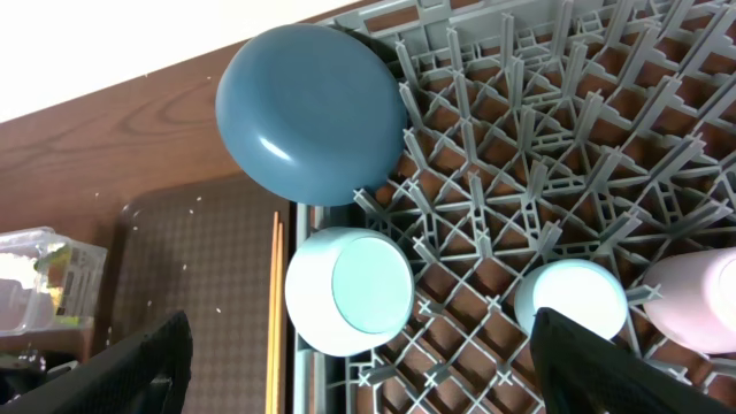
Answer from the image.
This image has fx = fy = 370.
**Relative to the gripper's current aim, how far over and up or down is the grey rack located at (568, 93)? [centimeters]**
right 20.7 centimetres and up 1.7 centimetres

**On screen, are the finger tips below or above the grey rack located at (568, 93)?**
below

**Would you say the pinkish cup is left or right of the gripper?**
right

